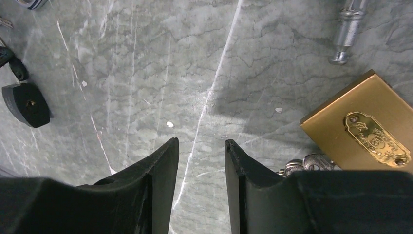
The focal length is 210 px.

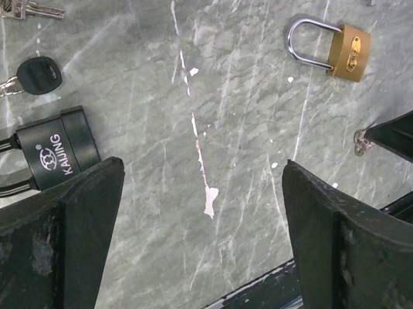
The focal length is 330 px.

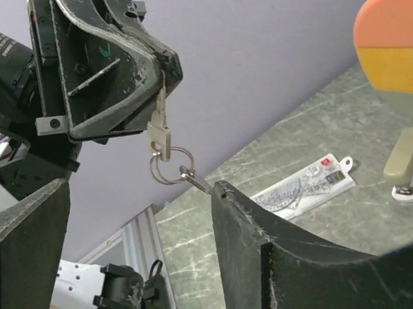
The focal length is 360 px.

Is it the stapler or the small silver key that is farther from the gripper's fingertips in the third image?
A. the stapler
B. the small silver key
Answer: A
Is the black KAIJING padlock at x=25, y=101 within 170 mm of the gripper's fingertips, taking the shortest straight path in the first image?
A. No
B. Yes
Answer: A
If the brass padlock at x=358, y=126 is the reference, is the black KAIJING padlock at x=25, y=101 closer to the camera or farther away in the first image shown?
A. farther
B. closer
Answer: A
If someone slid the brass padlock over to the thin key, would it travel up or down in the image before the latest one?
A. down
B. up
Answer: B
